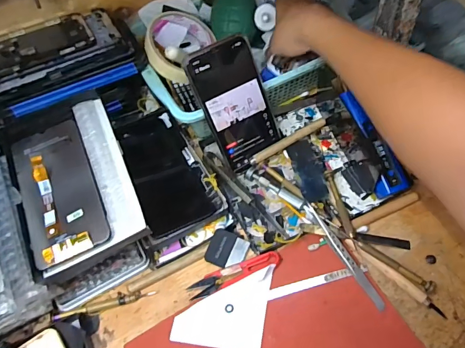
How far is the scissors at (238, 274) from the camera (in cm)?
40.5
